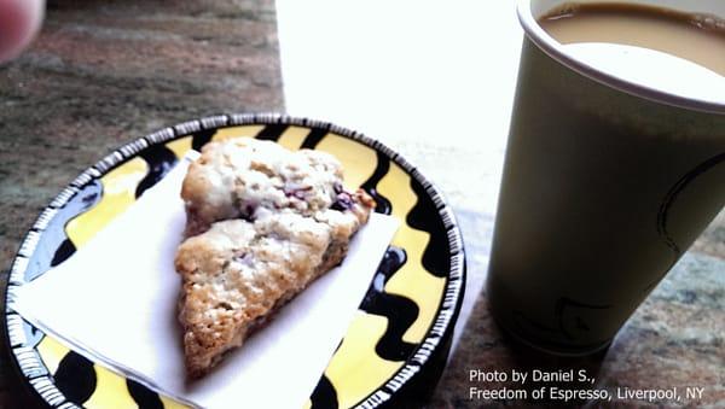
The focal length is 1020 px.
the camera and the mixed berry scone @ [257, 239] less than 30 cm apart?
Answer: no
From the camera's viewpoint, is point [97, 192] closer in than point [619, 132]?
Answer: no
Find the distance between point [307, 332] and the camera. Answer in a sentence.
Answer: It's 37.2 cm away.
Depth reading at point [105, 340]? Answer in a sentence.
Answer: That's 36.5 cm.
